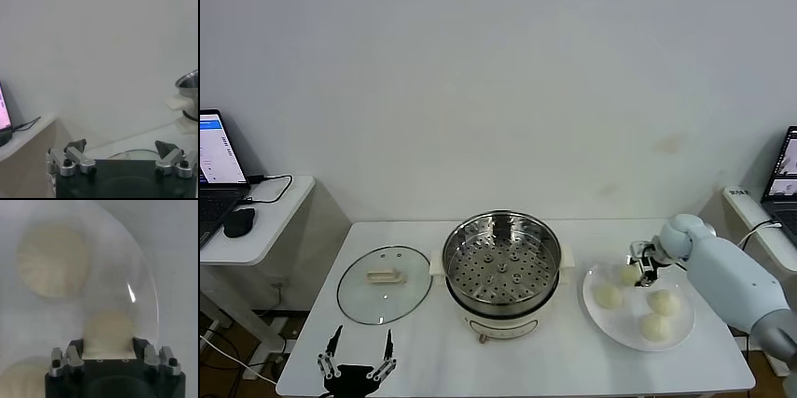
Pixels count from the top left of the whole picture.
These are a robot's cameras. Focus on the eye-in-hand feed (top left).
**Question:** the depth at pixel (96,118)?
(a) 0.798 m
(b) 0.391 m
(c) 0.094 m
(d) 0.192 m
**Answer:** (a) 0.798 m

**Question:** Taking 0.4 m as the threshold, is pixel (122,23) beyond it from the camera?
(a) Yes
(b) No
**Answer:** (a) Yes

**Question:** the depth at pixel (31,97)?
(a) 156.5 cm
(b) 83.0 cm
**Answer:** (b) 83.0 cm

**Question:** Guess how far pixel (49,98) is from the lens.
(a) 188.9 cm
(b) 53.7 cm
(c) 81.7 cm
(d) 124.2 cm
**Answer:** (c) 81.7 cm

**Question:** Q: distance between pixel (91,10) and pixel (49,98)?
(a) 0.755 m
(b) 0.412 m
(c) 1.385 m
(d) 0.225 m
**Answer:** (b) 0.412 m

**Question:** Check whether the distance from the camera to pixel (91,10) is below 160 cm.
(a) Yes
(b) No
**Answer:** (a) Yes

